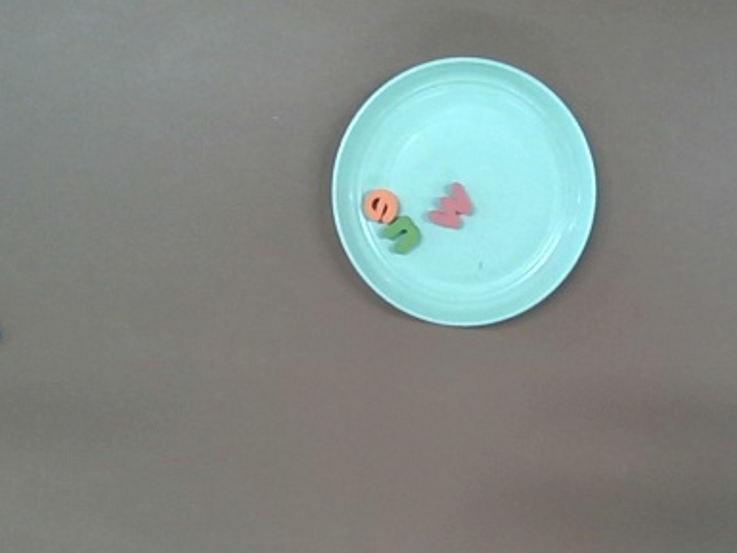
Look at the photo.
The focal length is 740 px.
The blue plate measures 20 centimetres across.
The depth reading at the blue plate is 57 centimetres.
